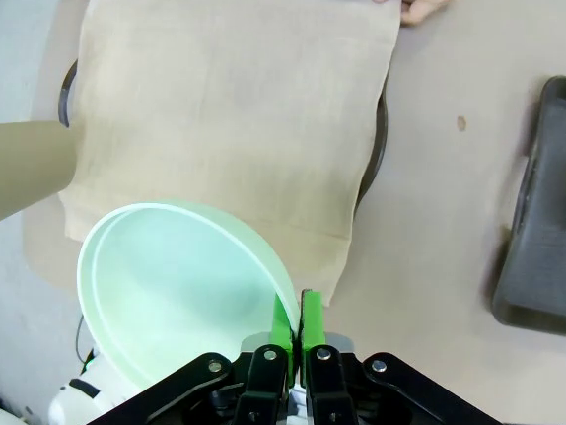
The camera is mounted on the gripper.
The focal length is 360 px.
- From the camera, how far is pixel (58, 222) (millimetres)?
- approximately 477 millimetres
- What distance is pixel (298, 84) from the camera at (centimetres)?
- approximately 36.9 centimetres
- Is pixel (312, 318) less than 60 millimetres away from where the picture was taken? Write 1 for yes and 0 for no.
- 0
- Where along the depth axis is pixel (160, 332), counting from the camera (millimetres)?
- approximately 164 millimetres
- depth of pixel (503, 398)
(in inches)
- approximately 14.7 inches
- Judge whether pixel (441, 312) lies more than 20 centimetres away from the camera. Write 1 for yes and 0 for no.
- 1
